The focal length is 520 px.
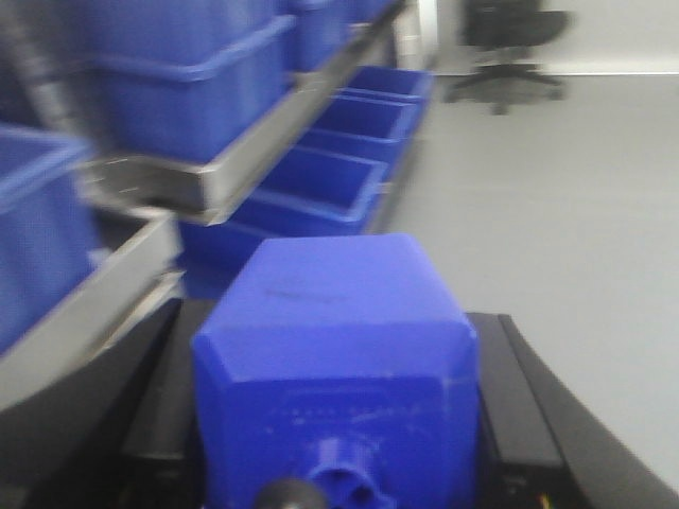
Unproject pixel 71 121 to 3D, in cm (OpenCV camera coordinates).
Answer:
(-35.4, -14.9, 73.2)

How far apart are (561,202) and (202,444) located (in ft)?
7.13

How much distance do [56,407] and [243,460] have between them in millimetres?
28

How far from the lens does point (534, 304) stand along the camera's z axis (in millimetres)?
1582

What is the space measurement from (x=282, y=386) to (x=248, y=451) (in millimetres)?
13

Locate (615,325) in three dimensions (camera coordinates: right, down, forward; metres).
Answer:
(0.814, 0.273, 1.462)

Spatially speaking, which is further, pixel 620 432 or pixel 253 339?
pixel 620 432

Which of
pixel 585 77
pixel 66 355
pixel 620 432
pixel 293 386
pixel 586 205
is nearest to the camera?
pixel 293 386

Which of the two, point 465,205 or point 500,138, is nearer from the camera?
point 465,205

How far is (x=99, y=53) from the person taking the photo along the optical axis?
78.3 cm

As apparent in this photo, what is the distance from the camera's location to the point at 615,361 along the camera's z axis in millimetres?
1360

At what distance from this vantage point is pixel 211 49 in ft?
2.59

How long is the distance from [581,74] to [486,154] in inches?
48.37

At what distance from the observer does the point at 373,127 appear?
79.10 inches

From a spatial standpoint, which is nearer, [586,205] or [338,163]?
[338,163]

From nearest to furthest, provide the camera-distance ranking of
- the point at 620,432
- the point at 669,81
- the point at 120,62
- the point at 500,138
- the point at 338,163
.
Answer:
the point at 120,62 → the point at 620,432 → the point at 338,163 → the point at 500,138 → the point at 669,81

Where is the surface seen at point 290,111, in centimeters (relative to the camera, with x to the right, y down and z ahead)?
(-7.1, -23.6, 105.6)

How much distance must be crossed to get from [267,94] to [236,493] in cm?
94.8

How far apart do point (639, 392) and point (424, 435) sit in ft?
4.77

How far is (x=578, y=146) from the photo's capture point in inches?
94.72

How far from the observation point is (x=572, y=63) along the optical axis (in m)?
3.25

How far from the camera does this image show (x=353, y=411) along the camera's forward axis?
0.08 m

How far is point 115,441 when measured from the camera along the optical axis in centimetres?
7.8
